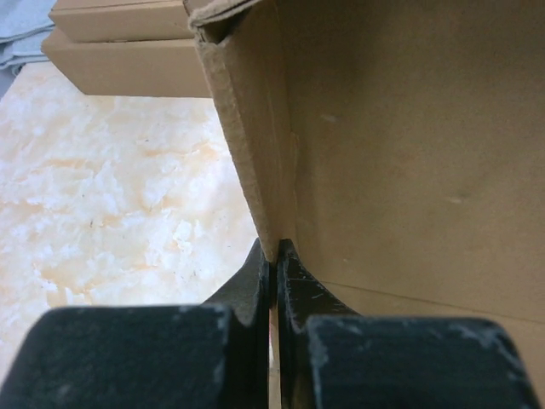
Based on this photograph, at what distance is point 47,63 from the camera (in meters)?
0.417

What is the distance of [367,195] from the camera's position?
16.0 cm

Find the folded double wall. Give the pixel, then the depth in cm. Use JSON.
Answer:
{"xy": [255, 144], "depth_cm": 9.5}

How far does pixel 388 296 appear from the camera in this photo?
0.650ft

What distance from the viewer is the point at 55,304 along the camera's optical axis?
0.848 ft

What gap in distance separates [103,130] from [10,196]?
109 millimetres

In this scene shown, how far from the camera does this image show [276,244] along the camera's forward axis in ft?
0.406

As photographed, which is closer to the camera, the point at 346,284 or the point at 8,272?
the point at 346,284

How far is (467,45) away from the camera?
115 mm

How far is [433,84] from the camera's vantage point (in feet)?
0.408

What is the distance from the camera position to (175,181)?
0.945ft

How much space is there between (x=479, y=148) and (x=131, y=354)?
0.146 m

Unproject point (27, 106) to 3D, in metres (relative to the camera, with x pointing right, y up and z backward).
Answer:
(-0.291, 0.116, -0.384)

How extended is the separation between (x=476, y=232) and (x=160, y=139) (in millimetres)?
269

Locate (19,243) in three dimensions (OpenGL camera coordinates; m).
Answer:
(-0.231, -0.034, -0.294)

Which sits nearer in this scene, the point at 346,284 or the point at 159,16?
the point at 346,284

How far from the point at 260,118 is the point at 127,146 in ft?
0.865

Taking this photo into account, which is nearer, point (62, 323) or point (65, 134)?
point (62, 323)
